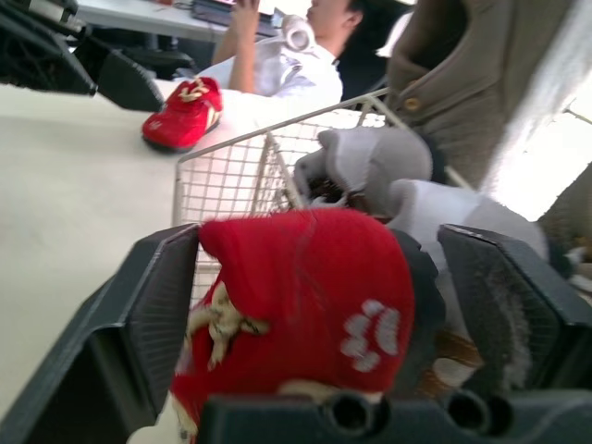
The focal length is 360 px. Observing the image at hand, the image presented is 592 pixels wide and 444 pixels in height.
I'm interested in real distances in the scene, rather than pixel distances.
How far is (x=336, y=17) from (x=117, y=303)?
3.294 feet

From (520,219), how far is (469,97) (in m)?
0.10

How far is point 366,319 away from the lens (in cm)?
8.8

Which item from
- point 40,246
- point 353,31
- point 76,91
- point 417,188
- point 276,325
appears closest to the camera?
point 276,325

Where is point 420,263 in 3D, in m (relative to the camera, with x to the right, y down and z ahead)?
(0.033, 0.011, 0.095)

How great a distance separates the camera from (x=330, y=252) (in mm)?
91

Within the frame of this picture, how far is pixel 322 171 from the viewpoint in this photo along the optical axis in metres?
0.21

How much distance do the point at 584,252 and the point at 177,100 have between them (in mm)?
491

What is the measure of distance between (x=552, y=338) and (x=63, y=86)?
0.712ft

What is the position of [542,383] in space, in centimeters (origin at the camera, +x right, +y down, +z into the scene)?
(4.4, 2.9, 6.4)

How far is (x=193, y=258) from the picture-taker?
0.10 m

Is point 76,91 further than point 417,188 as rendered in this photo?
Yes

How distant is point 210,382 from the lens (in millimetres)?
98

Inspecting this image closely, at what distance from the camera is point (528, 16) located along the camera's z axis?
16.9cm

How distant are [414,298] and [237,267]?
4.5 centimetres

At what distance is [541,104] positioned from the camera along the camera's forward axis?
19.9cm

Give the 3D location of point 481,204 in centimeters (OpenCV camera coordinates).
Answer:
(6.1, -0.5, 11.9)

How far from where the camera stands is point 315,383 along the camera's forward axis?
8.8 centimetres

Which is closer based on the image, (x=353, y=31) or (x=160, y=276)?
(x=160, y=276)

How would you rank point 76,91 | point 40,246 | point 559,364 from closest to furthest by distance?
point 559,364
point 76,91
point 40,246

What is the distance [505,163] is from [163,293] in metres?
0.22

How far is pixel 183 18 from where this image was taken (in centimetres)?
118.7

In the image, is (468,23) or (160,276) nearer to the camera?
(160,276)
